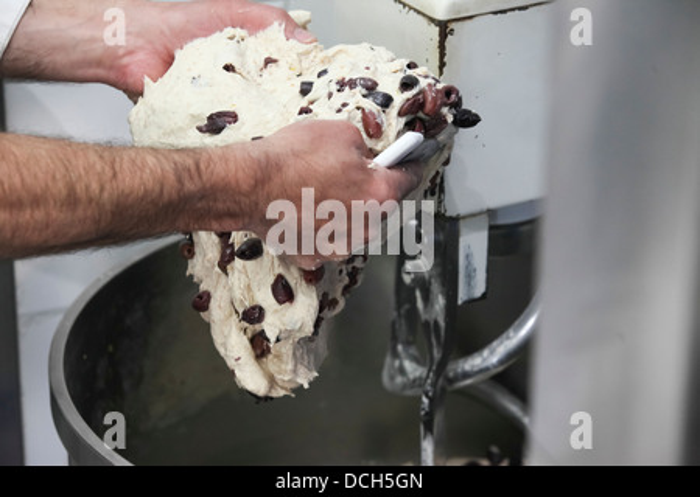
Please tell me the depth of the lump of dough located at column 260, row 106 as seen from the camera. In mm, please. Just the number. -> 860
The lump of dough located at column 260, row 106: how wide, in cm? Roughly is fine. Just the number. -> 20
